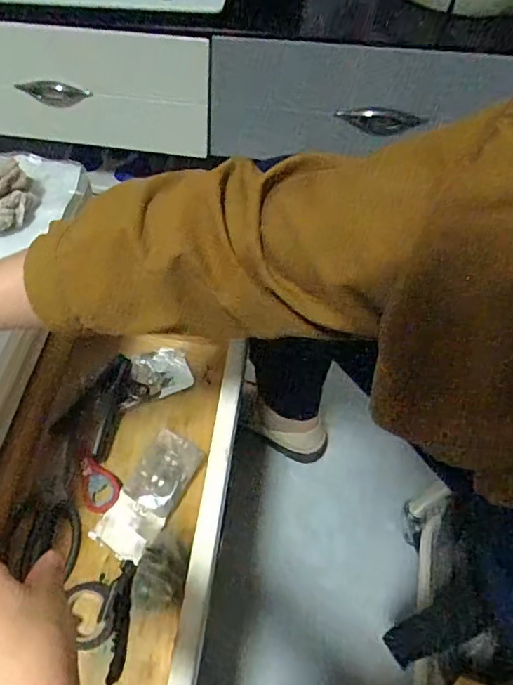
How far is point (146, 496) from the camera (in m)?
0.646
